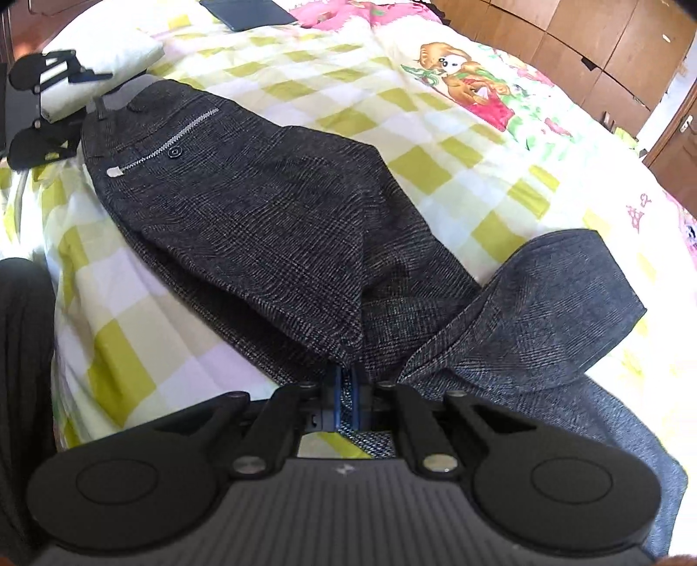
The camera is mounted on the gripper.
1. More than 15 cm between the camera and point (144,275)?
Yes.
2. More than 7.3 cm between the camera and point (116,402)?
Yes.
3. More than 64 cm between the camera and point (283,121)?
No.
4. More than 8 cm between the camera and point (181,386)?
Yes.
